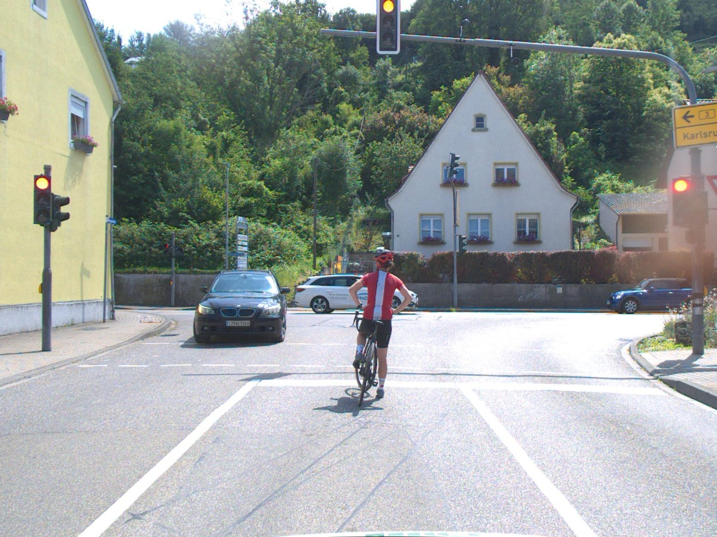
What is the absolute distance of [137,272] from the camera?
35.9 metres

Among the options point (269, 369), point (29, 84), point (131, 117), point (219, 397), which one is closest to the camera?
point (219, 397)

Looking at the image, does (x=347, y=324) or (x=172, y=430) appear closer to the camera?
(x=172, y=430)

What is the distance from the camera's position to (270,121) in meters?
71.5

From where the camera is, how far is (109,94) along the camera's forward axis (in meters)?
21.0

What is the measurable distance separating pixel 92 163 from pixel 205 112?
4941 cm

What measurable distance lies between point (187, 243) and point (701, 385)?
31.4 metres

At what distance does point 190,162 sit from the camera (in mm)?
41749

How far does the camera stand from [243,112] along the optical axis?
6973cm

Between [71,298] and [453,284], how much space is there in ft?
61.9

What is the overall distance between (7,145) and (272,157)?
41.9 m

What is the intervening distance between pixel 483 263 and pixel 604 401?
987 inches

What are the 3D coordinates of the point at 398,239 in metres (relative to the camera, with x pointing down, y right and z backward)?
(-1.52, 2.16, -39.08)

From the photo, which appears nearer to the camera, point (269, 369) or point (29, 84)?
point (269, 369)

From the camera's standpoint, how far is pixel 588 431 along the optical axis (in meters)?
6.83

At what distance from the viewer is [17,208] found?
16.2m

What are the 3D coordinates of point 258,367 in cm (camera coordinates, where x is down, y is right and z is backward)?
(146, -155, -1132)

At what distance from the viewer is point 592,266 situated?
32708 mm

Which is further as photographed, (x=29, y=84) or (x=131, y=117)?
(x=131, y=117)

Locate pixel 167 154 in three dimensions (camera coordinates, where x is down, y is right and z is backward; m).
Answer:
(-6.95, -12.20, -46.64)

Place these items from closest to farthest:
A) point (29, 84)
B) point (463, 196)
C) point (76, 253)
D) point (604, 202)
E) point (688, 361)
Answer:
point (688, 361)
point (29, 84)
point (76, 253)
point (463, 196)
point (604, 202)

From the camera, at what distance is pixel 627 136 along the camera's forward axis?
7229 cm

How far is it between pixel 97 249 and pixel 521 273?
19797 mm
